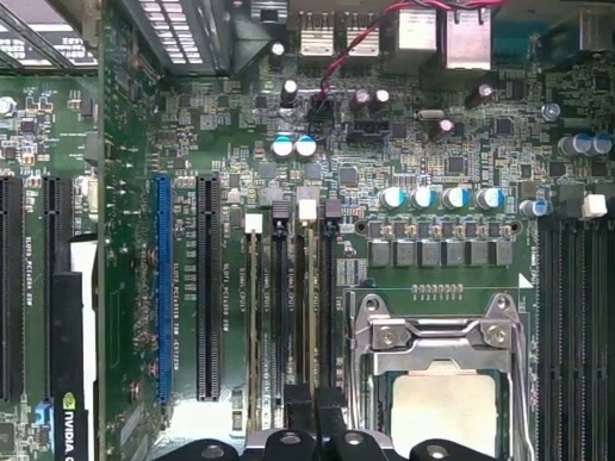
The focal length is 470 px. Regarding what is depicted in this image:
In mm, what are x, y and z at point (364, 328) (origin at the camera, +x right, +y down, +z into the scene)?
(23, 41, 199)

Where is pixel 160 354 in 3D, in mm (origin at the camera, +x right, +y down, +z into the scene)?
(-58, 49, 183)

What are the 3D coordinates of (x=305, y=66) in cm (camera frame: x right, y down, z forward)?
(-0.1, -6.7, 19.2)

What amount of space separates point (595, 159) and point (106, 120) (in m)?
0.20

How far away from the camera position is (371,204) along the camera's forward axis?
0.20 metres

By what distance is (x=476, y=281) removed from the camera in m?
0.20

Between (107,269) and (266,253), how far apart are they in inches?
3.09

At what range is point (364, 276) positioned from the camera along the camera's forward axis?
0.20m

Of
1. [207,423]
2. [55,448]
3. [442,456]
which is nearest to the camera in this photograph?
[442,456]

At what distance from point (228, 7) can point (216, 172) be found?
0.207 ft

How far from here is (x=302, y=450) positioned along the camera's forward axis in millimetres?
101

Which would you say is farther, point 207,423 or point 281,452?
point 207,423

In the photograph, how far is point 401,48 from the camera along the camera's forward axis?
17.3 cm

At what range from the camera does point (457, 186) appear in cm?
20.4

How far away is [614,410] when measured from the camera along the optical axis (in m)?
0.21

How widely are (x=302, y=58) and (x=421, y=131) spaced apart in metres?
0.06

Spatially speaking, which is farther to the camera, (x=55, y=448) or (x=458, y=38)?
(x=458, y=38)

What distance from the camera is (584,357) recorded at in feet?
0.68

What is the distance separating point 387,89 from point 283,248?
0.264 ft

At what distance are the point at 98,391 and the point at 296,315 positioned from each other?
89 mm

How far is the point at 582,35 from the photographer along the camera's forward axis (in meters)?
0.18

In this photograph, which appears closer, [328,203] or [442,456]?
[442,456]

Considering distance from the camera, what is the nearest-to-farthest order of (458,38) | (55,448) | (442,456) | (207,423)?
(442,456)
(55,448)
(458,38)
(207,423)
